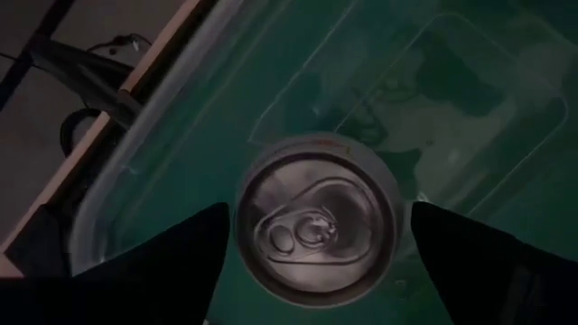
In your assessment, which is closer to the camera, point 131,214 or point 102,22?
point 131,214

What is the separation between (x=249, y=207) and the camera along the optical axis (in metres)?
0.103

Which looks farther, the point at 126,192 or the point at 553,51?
the point at 126,192

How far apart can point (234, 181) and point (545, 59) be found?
23.3cm

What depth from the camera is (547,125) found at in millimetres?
195

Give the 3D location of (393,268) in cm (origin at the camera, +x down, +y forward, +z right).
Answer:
(7.8, 22.0, 7.7)

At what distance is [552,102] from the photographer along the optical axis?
0.633 feet

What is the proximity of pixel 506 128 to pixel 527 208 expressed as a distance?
0.188 feet

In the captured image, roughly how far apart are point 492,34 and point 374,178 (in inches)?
6.82

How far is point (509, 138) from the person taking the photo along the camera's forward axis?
0.653ft

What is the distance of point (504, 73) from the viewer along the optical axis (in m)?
0.197

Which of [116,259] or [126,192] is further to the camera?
[126,192]

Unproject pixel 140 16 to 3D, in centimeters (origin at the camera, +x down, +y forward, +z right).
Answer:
(-59.2, 115.1, -60.0)

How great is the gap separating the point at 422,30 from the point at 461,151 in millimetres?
89

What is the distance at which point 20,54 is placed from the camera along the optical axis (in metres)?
1.260

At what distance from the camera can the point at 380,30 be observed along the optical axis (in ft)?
0.677

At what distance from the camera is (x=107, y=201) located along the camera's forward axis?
0.827 ft
